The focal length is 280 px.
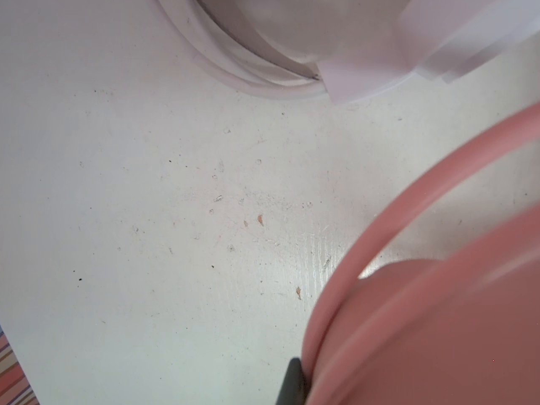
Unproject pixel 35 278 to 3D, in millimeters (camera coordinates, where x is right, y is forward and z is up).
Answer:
(-219, 300, -69)

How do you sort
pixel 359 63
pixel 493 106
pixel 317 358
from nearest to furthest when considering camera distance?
pixel 317 358, pixel 359 63, pixel 493 106

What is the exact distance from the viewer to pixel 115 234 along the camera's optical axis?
0.848 ft

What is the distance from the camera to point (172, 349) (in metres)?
0.280

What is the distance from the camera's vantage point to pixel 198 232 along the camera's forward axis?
0.770 feet

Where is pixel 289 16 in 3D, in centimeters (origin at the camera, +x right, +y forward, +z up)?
(1.4, 17.5, 10.4)

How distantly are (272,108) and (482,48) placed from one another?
124 mm

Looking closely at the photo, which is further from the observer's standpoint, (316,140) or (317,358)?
(316,140)

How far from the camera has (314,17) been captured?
0.171m

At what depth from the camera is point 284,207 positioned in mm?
208

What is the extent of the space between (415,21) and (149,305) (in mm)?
280

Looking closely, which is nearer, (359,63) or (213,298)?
(359,63)

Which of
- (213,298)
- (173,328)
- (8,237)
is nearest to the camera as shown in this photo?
(213,298)

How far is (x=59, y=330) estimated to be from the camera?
31.4 cm

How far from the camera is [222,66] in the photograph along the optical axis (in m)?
0.195

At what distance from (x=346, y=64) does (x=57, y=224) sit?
0.896 feet

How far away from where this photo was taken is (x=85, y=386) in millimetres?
331

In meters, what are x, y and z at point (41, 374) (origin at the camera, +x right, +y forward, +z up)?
(-0.249, 0.344, -0.180)

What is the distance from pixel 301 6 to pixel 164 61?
3.79 inches

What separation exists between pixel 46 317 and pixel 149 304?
0.405 feet

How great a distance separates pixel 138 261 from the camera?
0.260 metres

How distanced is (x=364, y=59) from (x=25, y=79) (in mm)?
250

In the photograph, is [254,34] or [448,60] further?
[254,34]
